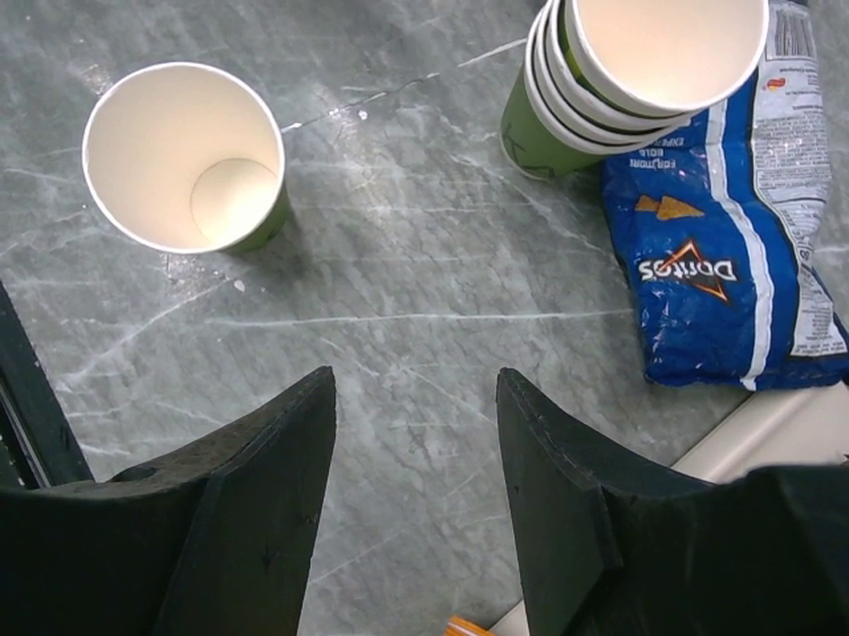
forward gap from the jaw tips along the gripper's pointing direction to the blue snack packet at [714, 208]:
20 cm
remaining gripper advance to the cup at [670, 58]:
14 cm
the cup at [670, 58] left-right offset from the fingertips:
10 cm right
